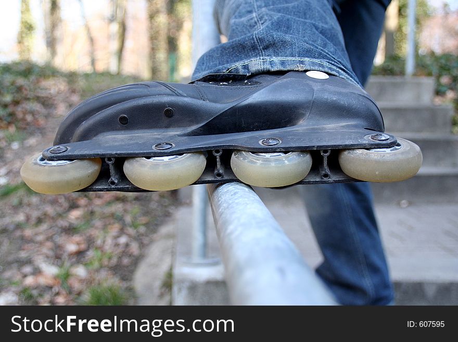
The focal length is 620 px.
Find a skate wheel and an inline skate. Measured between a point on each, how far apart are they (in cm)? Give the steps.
Skate wheel: pixel (382, 162), depth ≈ 55.4 cm
Inline skate: pixel (224, 136), depth ≈ 58.8 cm
Gap in the image plane ≈ 14.3 cm
Depth gap = 58.8 - 55.4 = 3.4 cm
Total distance = √(gap in the image plane² + depth gap²) = √(14.3² + 3.4²) = 14.7 cm
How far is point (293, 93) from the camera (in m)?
0.60
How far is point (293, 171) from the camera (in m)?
0.56
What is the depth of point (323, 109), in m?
0.60
